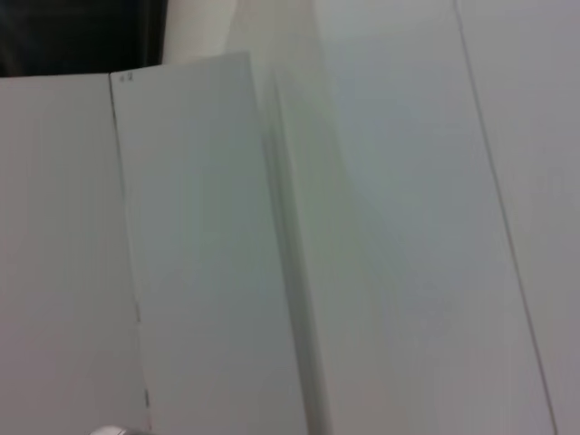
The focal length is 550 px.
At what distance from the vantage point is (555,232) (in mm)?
522

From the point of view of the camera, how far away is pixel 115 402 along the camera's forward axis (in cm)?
132.6

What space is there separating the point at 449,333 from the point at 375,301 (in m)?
0.219

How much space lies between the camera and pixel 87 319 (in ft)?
4.461

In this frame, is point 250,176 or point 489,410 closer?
point 489,410

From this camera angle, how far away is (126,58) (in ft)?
10.348

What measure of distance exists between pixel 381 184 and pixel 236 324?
26.09 inches

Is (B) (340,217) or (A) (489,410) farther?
(B) (340,217)

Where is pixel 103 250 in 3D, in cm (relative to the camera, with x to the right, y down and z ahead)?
(-48.5, 7.8, 139.1)

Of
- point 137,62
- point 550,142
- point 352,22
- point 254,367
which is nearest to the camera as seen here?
point 550,142

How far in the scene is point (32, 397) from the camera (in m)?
1.312

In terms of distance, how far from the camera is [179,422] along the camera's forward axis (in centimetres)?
131.8

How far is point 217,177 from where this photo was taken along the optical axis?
1.425 meters

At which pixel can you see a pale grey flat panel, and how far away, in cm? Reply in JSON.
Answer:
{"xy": [195, 255], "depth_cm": 139.4}

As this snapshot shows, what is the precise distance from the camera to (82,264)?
138.2 cm

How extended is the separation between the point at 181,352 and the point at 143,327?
0.114m

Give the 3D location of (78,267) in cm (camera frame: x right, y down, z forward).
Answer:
(-54.4, 12.0, 138.0)

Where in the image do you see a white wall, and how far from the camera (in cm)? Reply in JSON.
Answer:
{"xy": [426, 181], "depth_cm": 73.0}

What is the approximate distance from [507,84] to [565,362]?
10.96 inches
